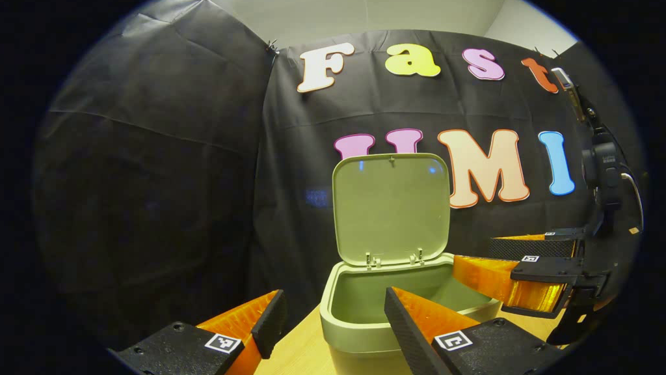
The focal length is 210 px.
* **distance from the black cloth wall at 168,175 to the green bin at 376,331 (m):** 0.558
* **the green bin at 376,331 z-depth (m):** 0.145
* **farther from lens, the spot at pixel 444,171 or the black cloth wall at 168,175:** black cloth wall at 168,175
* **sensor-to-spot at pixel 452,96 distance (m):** 0.638
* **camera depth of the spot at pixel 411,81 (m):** 0.686
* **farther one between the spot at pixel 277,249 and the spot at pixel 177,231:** spot at pixel 277,249
